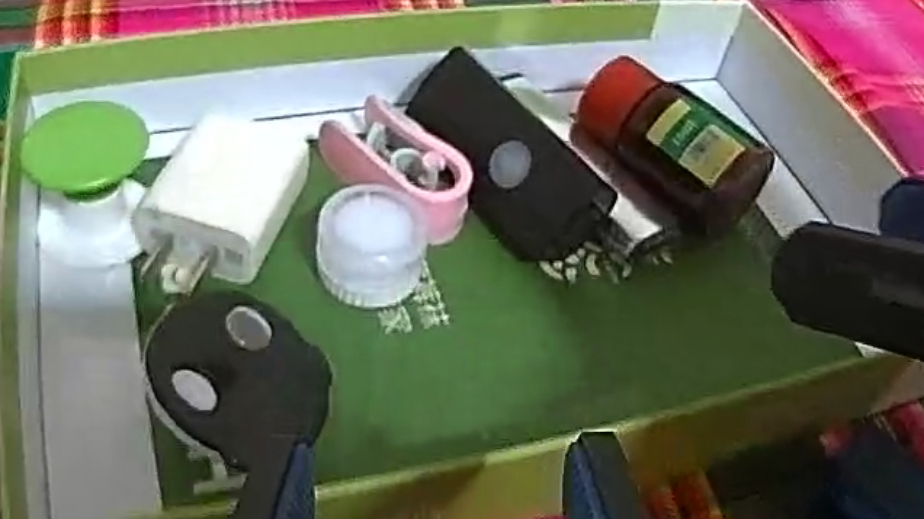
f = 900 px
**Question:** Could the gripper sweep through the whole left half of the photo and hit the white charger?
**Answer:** Yes.

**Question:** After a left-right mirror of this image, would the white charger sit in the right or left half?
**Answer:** Right.

